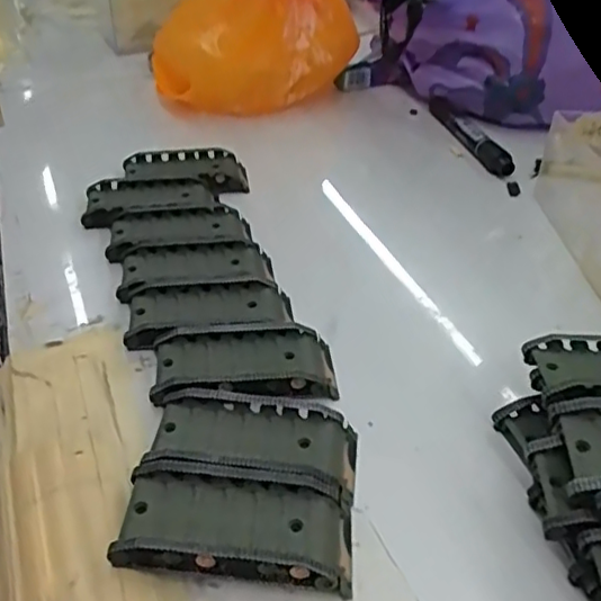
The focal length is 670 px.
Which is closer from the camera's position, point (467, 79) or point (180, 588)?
point (180, 588)

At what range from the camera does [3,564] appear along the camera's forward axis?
11.28 inches

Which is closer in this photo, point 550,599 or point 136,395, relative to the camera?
point 550,599

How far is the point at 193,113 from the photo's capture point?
623 millimetres

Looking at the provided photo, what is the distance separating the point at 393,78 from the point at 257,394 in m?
0.482

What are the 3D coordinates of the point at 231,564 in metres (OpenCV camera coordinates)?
(-0.028, 0.104, 0.270)

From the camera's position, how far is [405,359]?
402 mm

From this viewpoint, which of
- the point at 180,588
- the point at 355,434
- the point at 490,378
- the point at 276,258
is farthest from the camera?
the point at 276,258

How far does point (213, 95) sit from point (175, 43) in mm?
61

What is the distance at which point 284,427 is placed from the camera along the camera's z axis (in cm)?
33.2

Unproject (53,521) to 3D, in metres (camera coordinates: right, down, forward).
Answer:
(-0.107, 0.096, 0.292)

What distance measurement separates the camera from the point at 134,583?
27.2 centimetres

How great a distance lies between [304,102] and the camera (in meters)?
0.665

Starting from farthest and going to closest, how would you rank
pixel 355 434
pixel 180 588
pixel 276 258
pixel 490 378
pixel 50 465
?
1. pixel 276 258
2. pixel 490 378
3. pixel 355 434
4. pixel 50 465
5. pixel 180 588

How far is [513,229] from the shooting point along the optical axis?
1.669 ft

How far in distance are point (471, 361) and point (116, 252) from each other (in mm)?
232

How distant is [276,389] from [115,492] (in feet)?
0.307

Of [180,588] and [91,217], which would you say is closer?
[180,588]

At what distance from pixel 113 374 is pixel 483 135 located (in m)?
0.393

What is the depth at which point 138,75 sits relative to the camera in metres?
0.754

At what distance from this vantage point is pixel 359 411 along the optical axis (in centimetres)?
36.0

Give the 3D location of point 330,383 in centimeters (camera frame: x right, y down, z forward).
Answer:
(1.6, 4.4, 36.5)

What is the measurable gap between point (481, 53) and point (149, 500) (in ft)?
1.675
